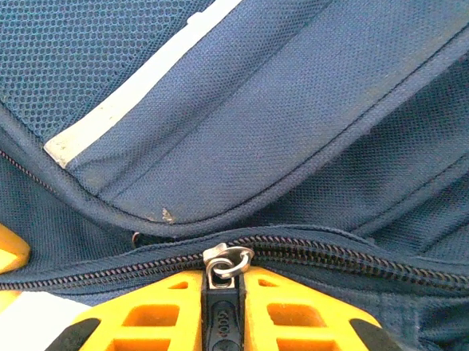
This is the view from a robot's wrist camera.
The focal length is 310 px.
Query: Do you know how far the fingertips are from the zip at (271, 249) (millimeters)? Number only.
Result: 20
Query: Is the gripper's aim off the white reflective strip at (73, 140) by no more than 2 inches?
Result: No
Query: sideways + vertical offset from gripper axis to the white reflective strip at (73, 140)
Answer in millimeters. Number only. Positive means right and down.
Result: (-47, -40)
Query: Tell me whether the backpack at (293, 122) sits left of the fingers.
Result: No
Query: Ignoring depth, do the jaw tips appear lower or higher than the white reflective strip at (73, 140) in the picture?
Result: Lower
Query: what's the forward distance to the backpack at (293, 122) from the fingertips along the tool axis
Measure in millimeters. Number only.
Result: 14
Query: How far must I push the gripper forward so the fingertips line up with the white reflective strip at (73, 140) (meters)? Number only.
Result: 0.020
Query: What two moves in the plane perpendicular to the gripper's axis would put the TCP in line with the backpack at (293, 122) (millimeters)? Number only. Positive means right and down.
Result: (17, -48)
